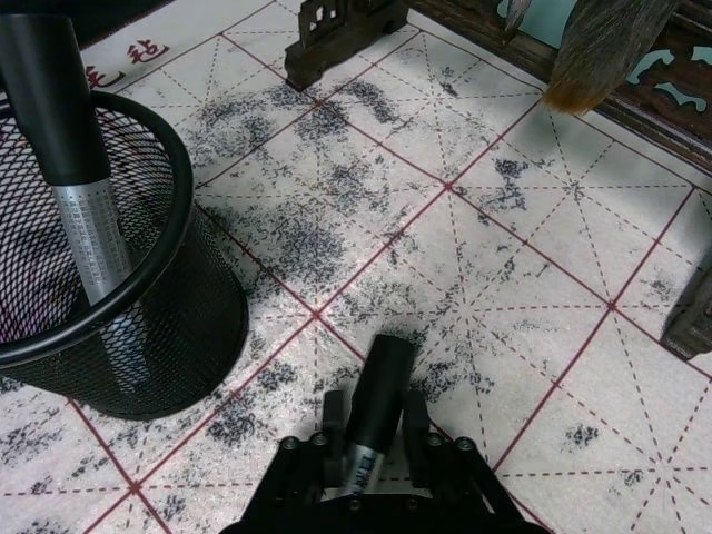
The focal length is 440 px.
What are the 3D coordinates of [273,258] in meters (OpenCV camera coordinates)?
(-0.040, -0.004, 0.217)

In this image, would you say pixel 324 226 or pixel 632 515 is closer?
pixel 632 515

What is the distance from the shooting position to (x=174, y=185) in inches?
4.74

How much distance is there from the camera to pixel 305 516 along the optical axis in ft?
0.324

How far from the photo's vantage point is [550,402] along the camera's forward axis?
7.32 inches

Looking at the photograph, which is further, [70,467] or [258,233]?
[258,233]

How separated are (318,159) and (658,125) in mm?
161

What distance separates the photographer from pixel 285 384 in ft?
0.620

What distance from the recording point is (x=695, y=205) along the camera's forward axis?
9.24 inches

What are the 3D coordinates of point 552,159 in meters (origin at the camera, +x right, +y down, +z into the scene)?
(0.113, -0.061, 0.247)

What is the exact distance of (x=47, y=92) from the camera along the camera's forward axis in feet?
0.381

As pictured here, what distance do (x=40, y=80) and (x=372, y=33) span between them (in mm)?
220

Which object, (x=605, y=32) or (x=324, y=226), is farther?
(x=324, y=226)

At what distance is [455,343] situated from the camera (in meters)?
0.198

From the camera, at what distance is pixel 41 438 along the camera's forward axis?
0.177m

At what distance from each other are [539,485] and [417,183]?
0.153 meters

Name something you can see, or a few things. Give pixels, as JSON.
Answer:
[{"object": "water-based marker", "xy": [382, 383]}, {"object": "black wire-mesh cup", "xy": [167, 334]}]

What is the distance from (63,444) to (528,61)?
26.3cm
